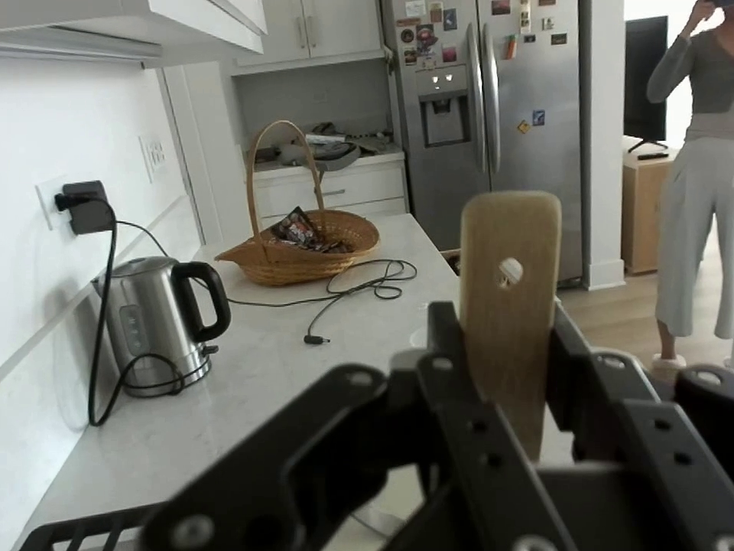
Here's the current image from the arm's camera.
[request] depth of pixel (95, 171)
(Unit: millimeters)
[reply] 1027
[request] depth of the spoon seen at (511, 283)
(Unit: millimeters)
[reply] 140
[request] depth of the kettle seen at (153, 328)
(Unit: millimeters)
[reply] 837
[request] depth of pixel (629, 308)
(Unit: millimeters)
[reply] 2856
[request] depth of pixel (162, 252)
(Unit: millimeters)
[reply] 1296
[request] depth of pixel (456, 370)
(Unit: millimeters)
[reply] 124
